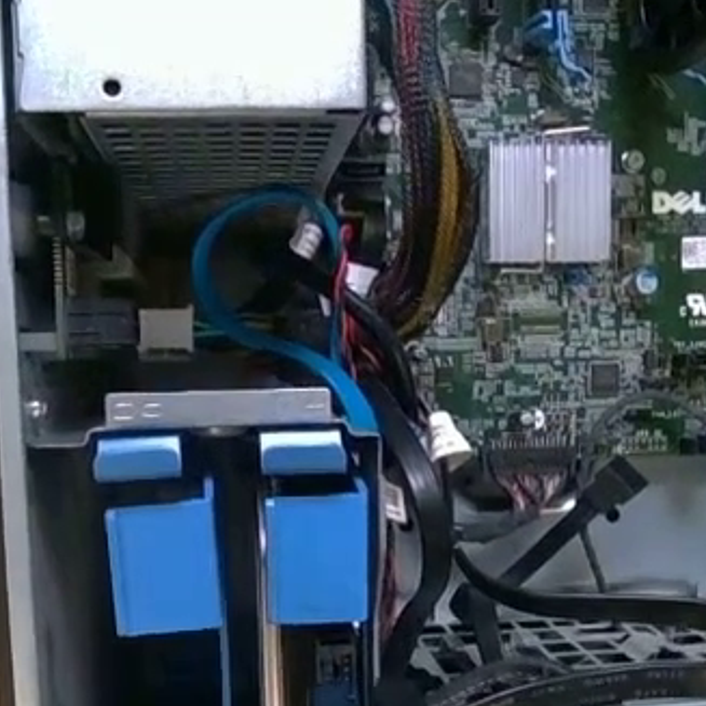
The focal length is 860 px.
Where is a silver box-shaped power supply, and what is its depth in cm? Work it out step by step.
Position in the image: (204, 46)
Edge pixels: (18, 64), (365, 64)
Apparent size = 365 - 18 = 347 px
Physical size ≈ 6.2 cm
Distance = focal length * physical size / apparent size = 860 * 6.2 / 347 = 15.4 cm
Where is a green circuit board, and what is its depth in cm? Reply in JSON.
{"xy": [536, 346], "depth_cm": 30.9}
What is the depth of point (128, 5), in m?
0.15
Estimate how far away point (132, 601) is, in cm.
16.9
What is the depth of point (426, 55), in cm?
22.2
